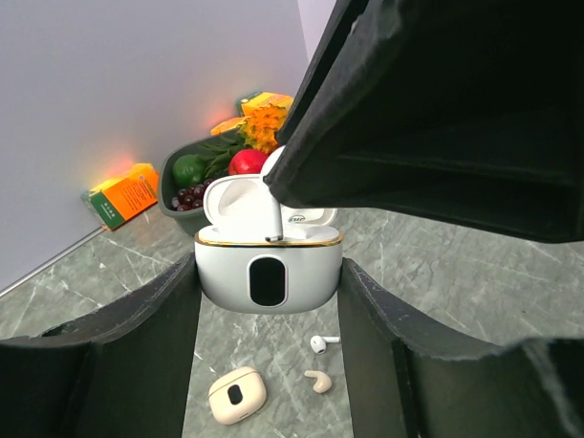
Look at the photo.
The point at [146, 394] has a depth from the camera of 8.6 cm.
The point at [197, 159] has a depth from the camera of 67.3 cm.
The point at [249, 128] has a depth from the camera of 66.2 cm.
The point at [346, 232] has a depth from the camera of 52.3 cm.
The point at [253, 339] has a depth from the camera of 41.9 cm.
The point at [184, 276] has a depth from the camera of 11.8 cm.
